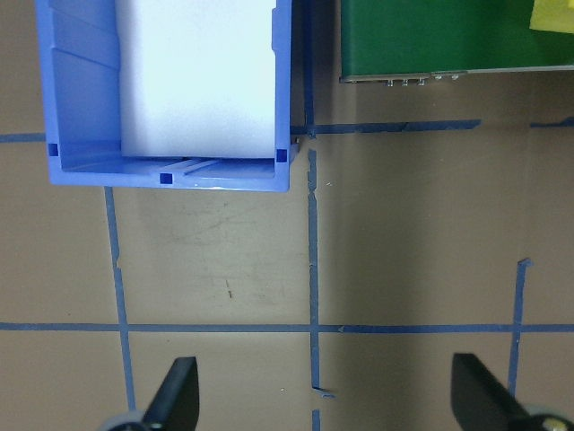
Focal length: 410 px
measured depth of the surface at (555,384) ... 502mm.
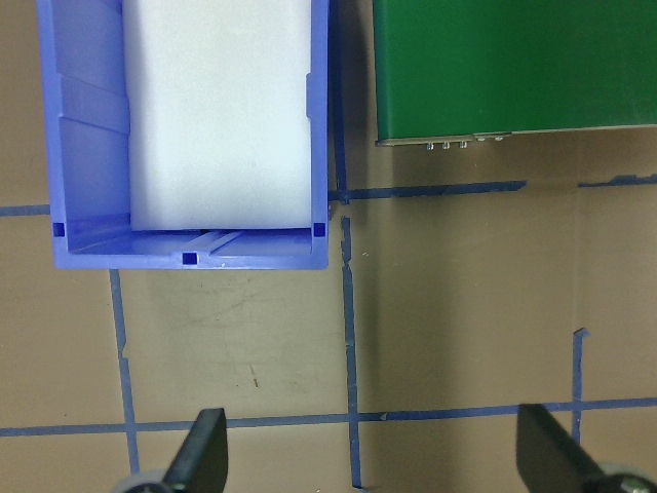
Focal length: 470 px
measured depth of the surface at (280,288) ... 496mm.
